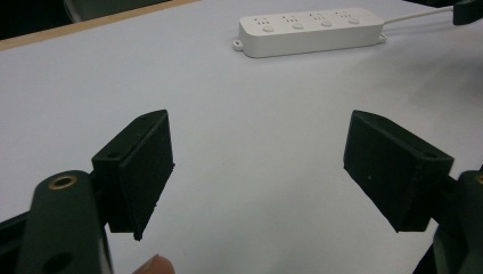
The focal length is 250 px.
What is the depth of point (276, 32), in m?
0.318
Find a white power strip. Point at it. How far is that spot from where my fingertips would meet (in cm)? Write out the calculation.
Where the fingertips would meet: at (252, 126), depth ≈ 10.8 cm
White power strip: at (301, 32), depth ≈ 32.1 cm
Ahead = object depth - fingertip depth = 32.1 - 10.8 = 21.3 cm
Right of the fingertips ≈ 7.3 cm
Down from the fingertips ≈ -13.2 cm
Straight-line distance = √(ahead² + right² + down²) = √(21.3² + 7.3² + (-13.2)²) = 26.1 cm
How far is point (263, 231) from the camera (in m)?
0.167
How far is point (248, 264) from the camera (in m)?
0.153
